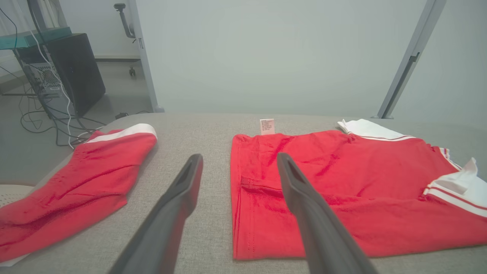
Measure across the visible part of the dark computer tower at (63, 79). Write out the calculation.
True size ~ 42.8 cm
Opposite edges: (50, 41), (75, 113)
Size in the image = sqrt((75 - 50)**2 + (113 - 41)**2) = 76 px
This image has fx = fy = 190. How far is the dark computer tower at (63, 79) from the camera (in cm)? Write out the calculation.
Depth = focal length * true size / size in the image = 190 * 42.8 / 76 = 107.0 cm
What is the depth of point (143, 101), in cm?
152.7
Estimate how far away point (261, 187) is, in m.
0.26
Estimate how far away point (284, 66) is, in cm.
71.1
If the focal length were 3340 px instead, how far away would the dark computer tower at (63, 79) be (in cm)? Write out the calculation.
Depth = focal length * true size / size in the image = 3340 * 42.8 / 76 = 1880.9 cm
